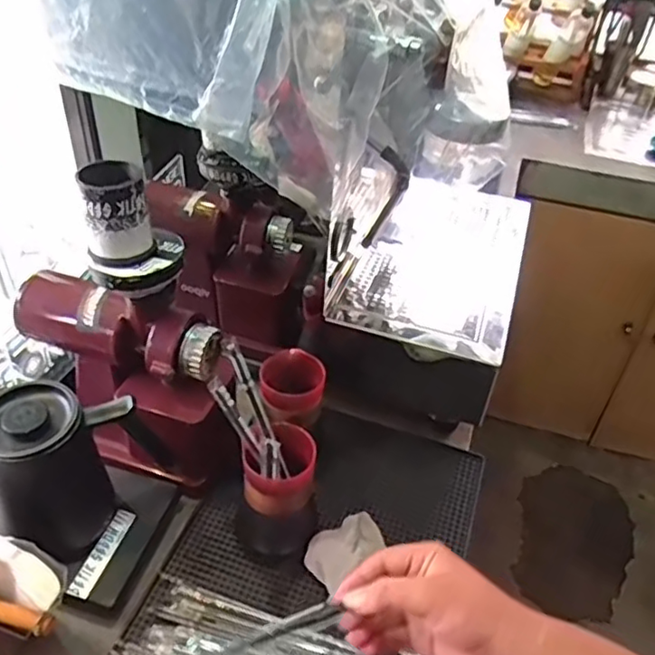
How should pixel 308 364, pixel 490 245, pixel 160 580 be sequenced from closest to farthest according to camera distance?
pixel 160 580 < pixel 308 364 < pixel 490 245

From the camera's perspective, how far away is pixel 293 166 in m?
1.175

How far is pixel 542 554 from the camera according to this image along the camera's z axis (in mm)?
1610

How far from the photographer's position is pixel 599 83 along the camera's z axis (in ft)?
6.019

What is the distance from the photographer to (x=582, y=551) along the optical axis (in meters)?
1.616

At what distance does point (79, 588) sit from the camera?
60.6cm

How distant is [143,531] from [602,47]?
1.927 m

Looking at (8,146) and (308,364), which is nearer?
(308,364)

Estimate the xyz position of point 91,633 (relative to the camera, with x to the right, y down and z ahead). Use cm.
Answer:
(-22.4, 29.1, 59.8)

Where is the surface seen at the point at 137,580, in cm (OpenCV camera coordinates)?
(-19.1, 25.4, 63.4)

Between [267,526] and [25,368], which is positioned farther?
[25,368]

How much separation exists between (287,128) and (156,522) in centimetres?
71.1

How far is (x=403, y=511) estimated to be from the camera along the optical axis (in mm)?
803

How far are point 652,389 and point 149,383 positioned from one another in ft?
5.107

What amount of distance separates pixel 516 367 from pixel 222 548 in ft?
4.444

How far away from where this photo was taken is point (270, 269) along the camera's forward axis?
0.866m

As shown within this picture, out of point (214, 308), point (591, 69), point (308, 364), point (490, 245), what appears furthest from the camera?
point (591, 69)

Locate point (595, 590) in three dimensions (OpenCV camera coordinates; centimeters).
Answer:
(65.9, 64.6, 154.9)

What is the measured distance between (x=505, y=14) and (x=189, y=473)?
1720 millimetres

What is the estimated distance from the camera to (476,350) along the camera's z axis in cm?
71.0

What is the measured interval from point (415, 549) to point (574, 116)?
1.493 m

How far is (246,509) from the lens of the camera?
0.647 meters

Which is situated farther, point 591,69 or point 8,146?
point 8,146
